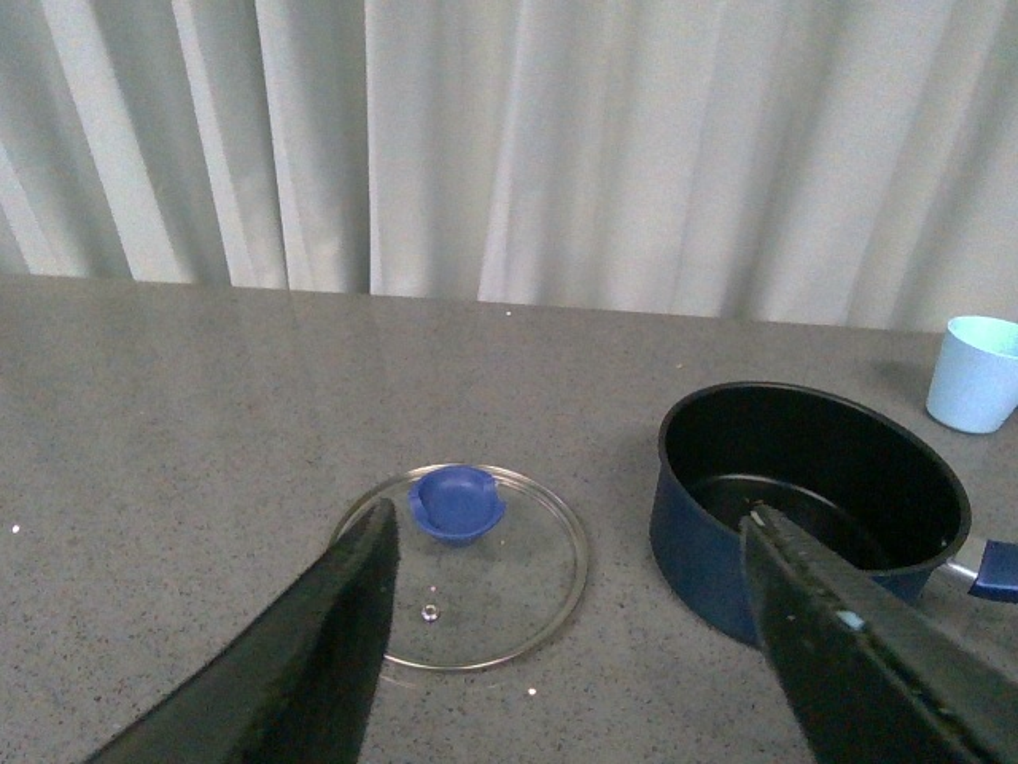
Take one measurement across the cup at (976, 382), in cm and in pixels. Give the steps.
Real size ≈ 10.4 cm
Endpoints: (965, 432), (991, 319)
Apparent size = sqrt((991 - 965)^2 + (432 - 319)^2) = 116 px
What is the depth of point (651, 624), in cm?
37.0
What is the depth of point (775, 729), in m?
0.318
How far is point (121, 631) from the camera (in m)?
0.358
